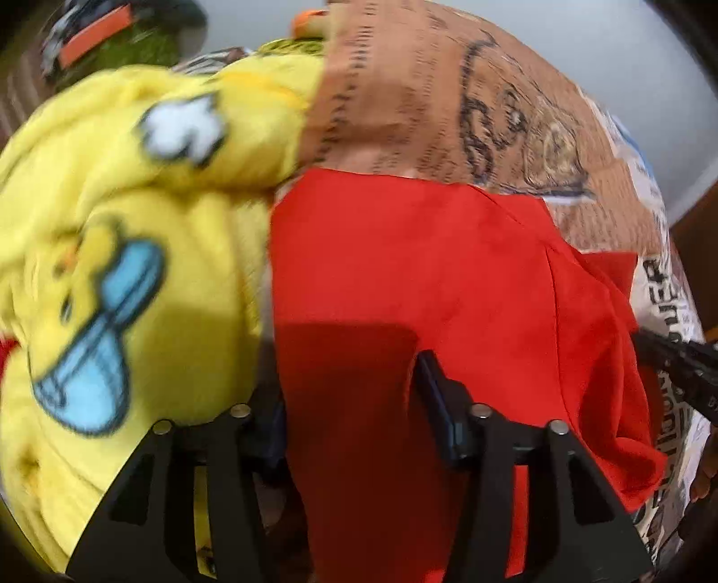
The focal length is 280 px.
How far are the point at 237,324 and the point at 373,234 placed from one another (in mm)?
66

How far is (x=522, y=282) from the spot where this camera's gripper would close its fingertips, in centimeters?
10.3

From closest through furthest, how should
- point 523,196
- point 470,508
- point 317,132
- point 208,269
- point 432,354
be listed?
point 470,508, point 208,269, point 432,354, point 317,132, point 523,196

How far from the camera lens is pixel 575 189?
0.20 m

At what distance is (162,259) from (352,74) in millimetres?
132

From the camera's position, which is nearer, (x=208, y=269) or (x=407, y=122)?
(x=208, y=269)

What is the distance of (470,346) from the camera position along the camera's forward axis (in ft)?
0.39

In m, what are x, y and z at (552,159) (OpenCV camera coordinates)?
(0.196, -0.131, 0.205)

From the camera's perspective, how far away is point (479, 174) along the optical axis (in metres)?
0.18

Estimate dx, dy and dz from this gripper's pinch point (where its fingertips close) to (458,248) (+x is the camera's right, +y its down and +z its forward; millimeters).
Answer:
(50, -55, 1)

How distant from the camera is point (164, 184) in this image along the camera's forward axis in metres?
0.07

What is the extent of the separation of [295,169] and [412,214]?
7.4 cm

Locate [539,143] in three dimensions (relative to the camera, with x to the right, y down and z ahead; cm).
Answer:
(17.2, -13.9, 19.4)

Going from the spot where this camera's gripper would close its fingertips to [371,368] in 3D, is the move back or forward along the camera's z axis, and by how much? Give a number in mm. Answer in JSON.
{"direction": "back", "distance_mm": 31}

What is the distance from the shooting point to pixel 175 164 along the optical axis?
0.215 ft

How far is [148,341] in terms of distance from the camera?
2.14 inches

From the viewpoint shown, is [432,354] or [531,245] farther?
[531,245]

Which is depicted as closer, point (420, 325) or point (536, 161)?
point (420, 325)

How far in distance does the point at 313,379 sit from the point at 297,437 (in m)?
0.02

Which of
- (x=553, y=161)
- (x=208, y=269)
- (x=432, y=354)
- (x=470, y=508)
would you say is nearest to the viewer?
(x=470, y=508)

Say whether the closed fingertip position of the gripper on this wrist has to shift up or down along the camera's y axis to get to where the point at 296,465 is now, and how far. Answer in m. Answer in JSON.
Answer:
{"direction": "down", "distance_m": 0.029}

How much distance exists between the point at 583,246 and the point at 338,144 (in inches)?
9.13

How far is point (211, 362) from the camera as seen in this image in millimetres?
73

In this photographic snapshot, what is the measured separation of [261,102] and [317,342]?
0.11m

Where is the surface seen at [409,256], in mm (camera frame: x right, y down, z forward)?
(22, -14, 118)

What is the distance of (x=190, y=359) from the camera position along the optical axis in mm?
66

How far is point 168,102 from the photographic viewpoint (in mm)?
63
